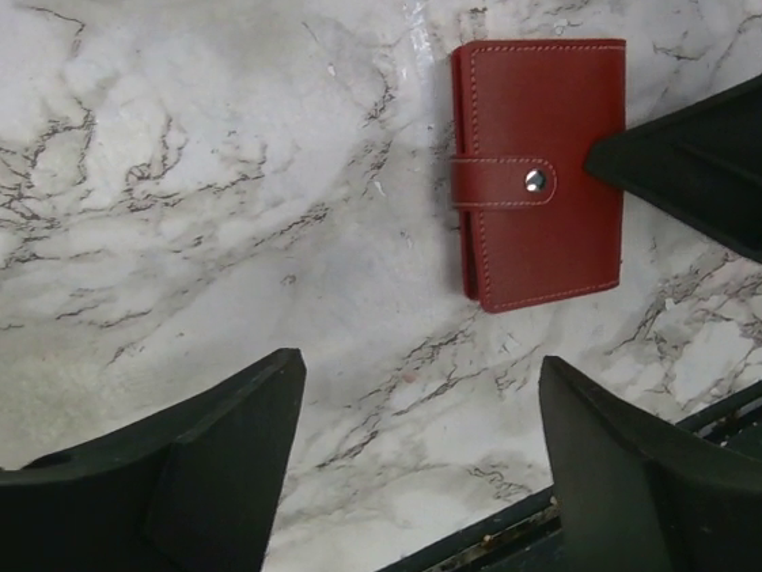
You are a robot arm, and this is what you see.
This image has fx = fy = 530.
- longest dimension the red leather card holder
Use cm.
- 10 cm
